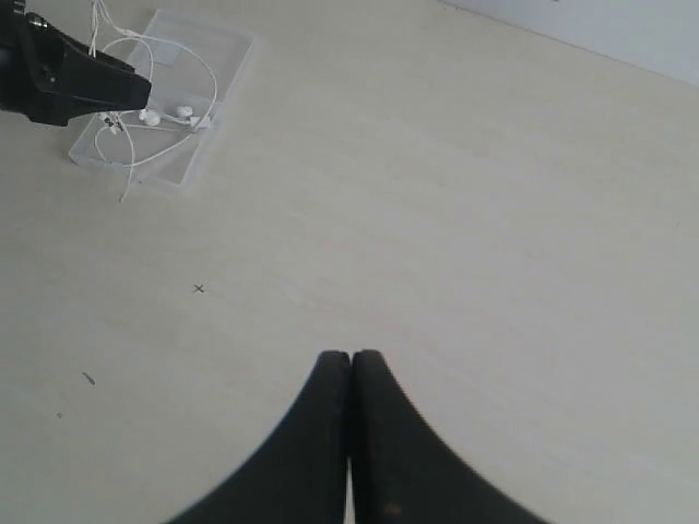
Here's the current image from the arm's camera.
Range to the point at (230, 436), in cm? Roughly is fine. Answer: Around 40 centimetres.
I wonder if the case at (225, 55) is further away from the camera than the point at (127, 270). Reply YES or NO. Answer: YES
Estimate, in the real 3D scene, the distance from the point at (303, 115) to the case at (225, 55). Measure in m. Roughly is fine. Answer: Somewhere around 0.11 metres.
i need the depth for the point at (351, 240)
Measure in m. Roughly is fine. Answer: That's 0.46 metres.
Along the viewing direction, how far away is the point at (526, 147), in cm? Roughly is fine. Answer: Around 50 centimetres.
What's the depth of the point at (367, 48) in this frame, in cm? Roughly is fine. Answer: The depth is 55 centimetres.
